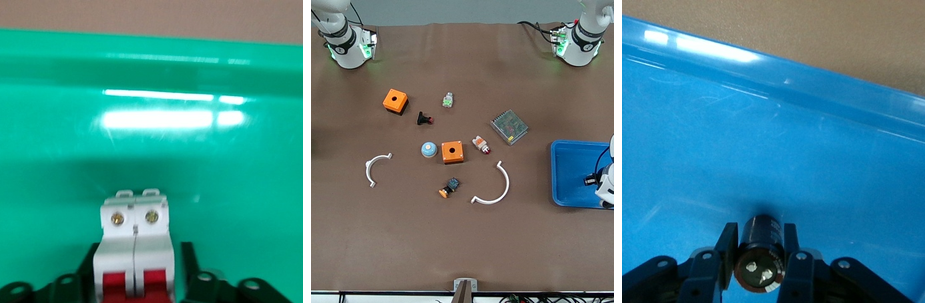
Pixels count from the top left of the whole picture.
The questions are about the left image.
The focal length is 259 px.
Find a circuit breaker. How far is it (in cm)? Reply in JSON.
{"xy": [135, 258], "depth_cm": 11.5}
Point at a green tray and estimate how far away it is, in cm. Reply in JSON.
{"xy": [157, 73], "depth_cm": 16.0}
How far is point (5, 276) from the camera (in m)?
0.18
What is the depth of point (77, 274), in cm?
12.1
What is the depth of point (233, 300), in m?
0.10
